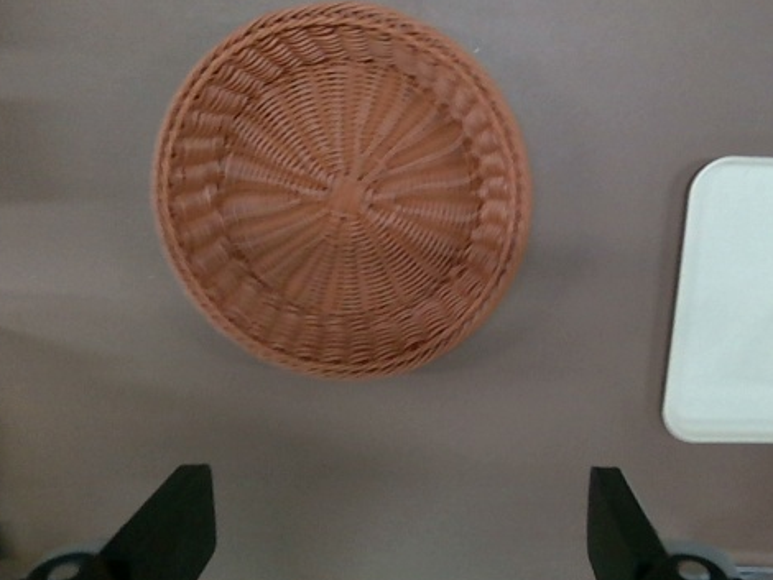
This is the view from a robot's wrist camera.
- the reddish-brown wicker basket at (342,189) horizontal side vs hand: Left
- the reddish-brown wicker basket along-axis offset from fingertips: 382 mm
- hand-cam up/down offset from the gripper axis to the reddish-brown wicker basket: Up by 58 mm
